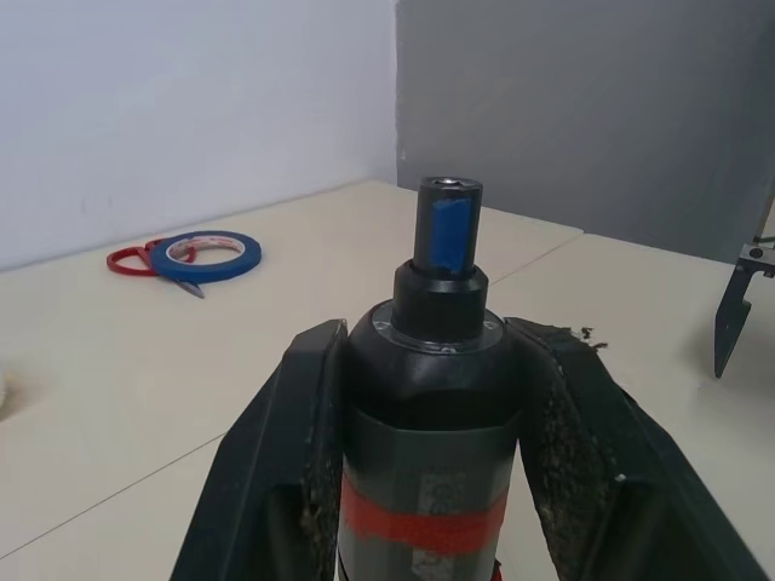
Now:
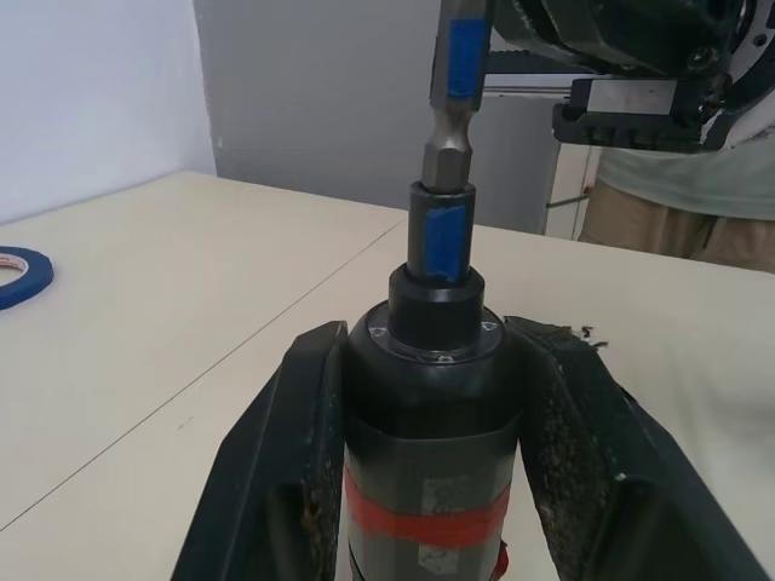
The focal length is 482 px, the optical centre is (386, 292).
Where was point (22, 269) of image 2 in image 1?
[240, 250]
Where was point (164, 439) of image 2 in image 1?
hidden
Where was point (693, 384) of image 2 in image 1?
out of view
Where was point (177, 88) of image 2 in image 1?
[373, 106]
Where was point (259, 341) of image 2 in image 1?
hidden
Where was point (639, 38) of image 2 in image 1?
out of view
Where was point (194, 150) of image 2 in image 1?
[380, 161]
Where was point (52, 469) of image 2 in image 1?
hidden
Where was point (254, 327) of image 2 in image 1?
hidden
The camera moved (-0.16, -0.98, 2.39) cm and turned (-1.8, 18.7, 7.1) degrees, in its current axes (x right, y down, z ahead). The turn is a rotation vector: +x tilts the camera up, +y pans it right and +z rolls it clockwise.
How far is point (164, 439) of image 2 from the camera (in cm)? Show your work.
Same point in image 1: hidden, so can't triangulate
Depth by eye ≈ 25.2 cm
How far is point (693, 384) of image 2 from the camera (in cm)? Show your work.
Same point in image 1: out of view, so can't triangulate
Depth by eye ≈ 30.0 cm
